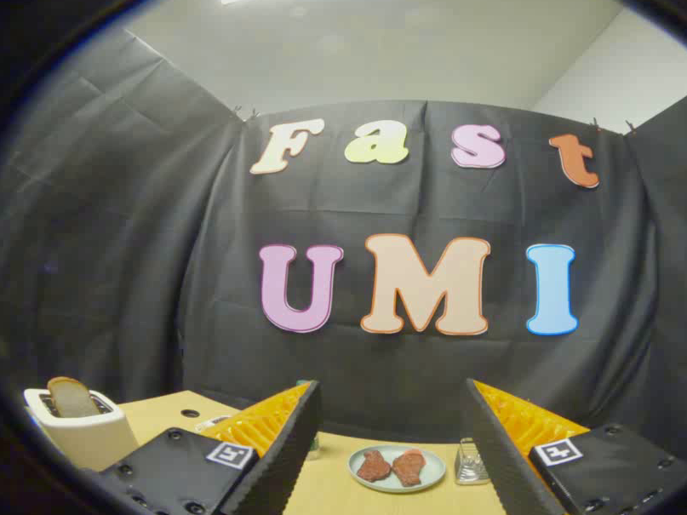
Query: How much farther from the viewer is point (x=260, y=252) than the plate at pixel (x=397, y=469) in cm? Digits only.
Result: 53.4
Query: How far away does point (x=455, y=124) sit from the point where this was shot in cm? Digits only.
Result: 87.9
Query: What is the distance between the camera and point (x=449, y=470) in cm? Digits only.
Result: 38.7
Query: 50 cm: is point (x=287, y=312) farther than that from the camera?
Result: Yes
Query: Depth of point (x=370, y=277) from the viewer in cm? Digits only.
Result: 79.8
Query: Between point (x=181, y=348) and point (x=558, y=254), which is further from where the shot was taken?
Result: point (x=181, y=348)
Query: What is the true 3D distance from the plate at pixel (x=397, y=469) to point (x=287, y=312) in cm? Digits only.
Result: 59.3
